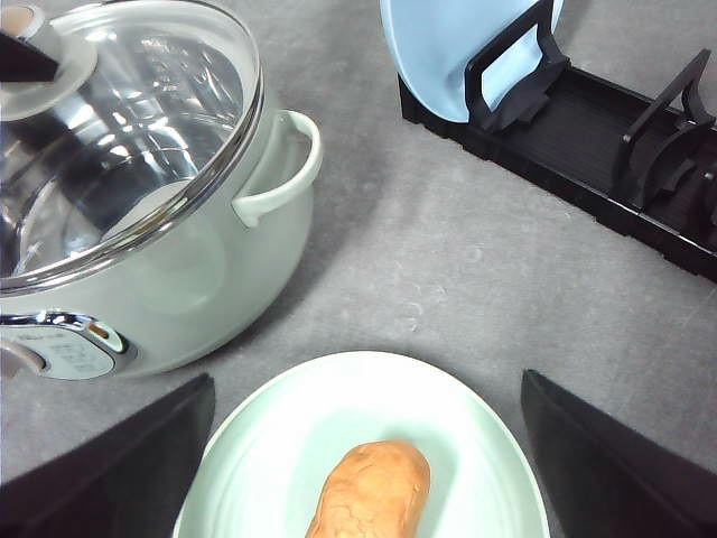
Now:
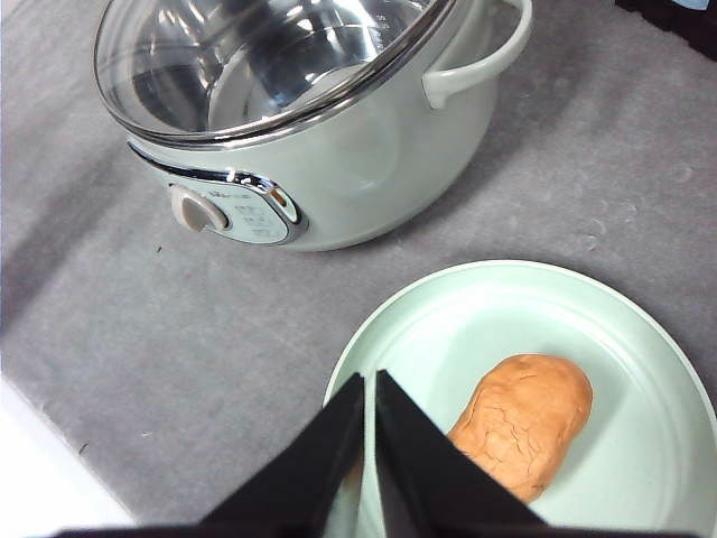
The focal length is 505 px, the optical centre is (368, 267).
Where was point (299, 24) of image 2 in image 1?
[113, 151]
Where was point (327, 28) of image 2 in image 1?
[144, 152]
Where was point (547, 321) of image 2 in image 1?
[385, 404]
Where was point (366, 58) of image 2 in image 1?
[186, 178]
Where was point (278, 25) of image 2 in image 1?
[89, 155]
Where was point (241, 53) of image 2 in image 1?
[51, 185]
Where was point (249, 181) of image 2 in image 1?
[63, 319]
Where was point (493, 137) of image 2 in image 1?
[318, 238]
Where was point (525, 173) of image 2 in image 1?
[350, 268]
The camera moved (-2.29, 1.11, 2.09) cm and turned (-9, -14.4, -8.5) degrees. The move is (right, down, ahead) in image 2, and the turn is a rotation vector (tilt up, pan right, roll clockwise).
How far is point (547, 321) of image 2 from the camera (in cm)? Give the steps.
In image 1: (385, 404)
Lens distortion: small
Corrected for the turn = (385, 404) rotated by (9, 14.4, 8.5) degrees = (498, 335)
Parallax in x = 498 − 547 = -49 px
Pixels from centre = 498 − 368 = 130 px
Depth = (focal length × move right − pixels from centre × move ahead) ÷ parallax = (505 × (-2.29) − 130 × 2.09) ÷ (-49) = (-1156.45 − 271.7) ÷ (-49) = -1428.15 ÷ (-49) = 29.1 cm
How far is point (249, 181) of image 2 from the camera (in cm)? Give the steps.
In image 1: (63, 319)
Lens distortion: small
Corrected for the turn = (63, 319) rotated by (9, 14.4, 8.5) degrees = (217, 206)
Parallax in x = 217 − 249 = -32 px
Pixels from centre = 217 − 368 = -151 px
Depth = (focal length × move right − pixels from centre × move ahead) ÷ parallax = (505 × (-2.29) − (-151) × 2.09) ÷ (-32) = (-1156.45 − (-315.59)) ÷ (-32) = -840.86 ÷ (-32) = 26.3 cm
